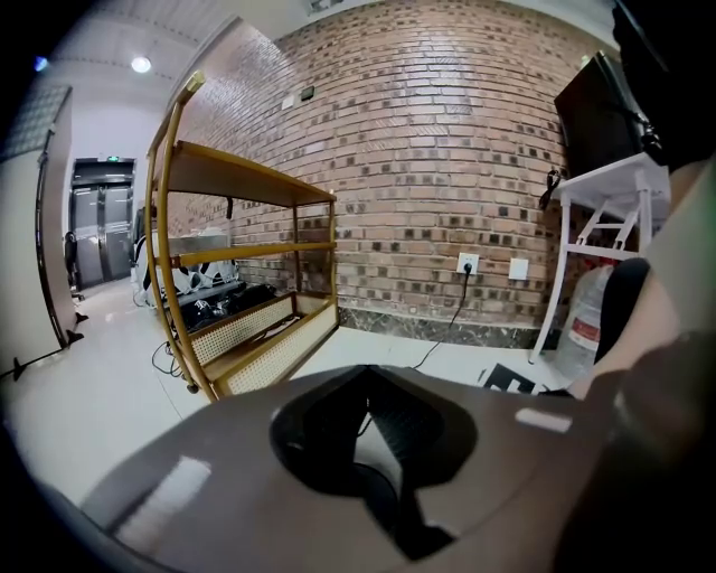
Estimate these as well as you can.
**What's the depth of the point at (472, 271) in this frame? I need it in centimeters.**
66.5

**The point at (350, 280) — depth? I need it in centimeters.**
87.7

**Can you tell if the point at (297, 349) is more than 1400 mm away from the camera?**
No

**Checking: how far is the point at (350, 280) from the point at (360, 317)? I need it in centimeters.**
20.4

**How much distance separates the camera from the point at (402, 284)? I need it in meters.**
0.794

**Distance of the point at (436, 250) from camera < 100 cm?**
Yes

